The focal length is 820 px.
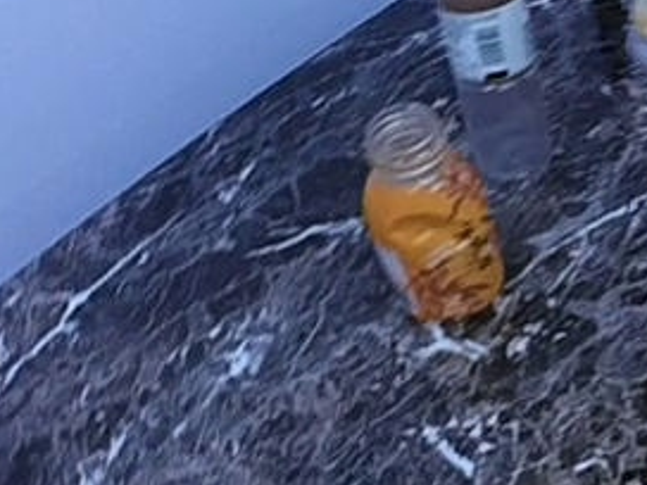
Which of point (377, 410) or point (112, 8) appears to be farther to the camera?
point (112, 8)

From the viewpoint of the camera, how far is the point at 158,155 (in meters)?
0.71

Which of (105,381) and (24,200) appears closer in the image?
(105,381)

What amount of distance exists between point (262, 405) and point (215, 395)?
0.03 metres

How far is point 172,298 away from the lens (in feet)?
1.77

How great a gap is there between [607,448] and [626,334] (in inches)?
2.79

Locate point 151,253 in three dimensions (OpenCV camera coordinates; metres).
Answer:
(-0.125, 0.008, 0.583)

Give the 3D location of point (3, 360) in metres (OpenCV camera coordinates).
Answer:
(-0.227, 0.084, 0.546)

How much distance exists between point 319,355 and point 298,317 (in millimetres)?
36

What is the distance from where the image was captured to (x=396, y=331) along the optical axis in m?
0.45

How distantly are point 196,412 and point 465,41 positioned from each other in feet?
0.86

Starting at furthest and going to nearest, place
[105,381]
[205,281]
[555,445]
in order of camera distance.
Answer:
[205,281] → [105,381] → [555,445]

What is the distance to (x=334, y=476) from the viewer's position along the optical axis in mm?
393

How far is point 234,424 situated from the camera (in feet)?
1.44

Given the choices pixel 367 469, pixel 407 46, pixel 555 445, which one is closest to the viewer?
pixel 555 445

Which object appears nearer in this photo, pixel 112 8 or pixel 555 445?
pixel 555 445

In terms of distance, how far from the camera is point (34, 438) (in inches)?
18.80

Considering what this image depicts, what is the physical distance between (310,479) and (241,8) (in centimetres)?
45.7

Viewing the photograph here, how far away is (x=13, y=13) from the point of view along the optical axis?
1.918 feet

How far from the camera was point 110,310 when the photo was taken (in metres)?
0.55

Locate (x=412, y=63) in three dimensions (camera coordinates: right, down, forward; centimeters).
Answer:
(7.4, -15.1, 67.4)

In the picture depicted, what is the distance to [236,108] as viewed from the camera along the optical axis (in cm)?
74.5

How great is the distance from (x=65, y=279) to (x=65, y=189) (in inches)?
3.95
